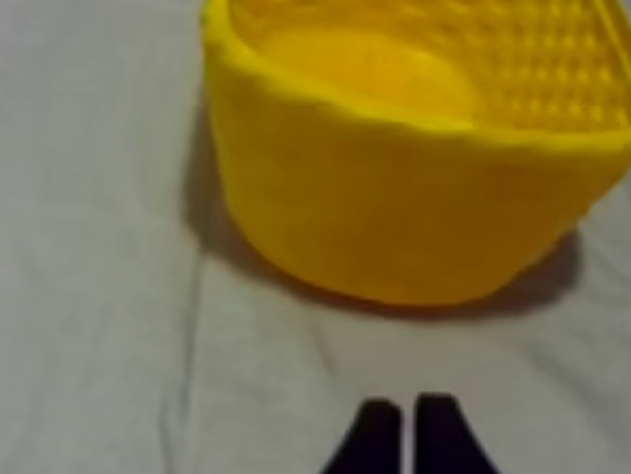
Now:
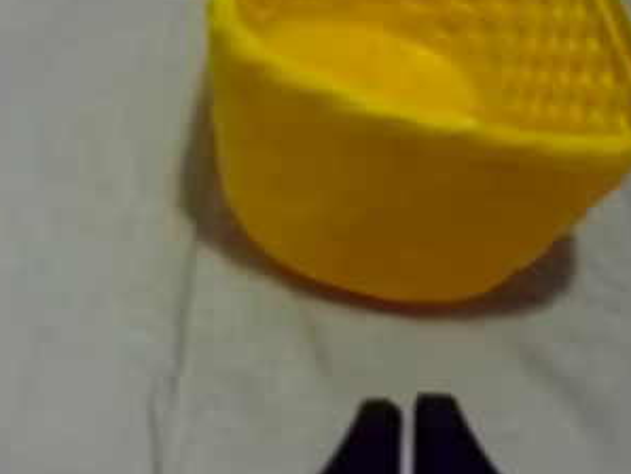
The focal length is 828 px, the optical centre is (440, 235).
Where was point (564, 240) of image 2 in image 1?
[568, 237]
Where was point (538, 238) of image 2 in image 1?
[541, 236]
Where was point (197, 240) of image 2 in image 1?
[203, 252]
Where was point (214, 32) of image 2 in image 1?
[208, 45]
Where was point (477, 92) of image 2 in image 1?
[476, 93]
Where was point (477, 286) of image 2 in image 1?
[482, 288]
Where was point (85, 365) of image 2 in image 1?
[94, 381]
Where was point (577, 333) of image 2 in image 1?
[585, 330]
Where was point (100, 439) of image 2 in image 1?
[111, 454]
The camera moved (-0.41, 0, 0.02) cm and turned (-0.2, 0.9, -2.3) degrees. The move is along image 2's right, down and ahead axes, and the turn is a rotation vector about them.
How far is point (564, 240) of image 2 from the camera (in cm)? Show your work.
Match in image 1: (568, 237)
Lens distortion: small
Corrected for the turn = (568, 237) rotated by (0.2, -0.9, 2.3) degrees = (555, 239)
Shift in x = 555 − 564 = -9 px, too small to triangulate
Depth ≈ 40.1 cm
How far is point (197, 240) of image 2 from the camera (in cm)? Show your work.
Match in image 1: (203, 252)
Lens distortion: too large to triangulate
Depth ≈ 32.7 cm
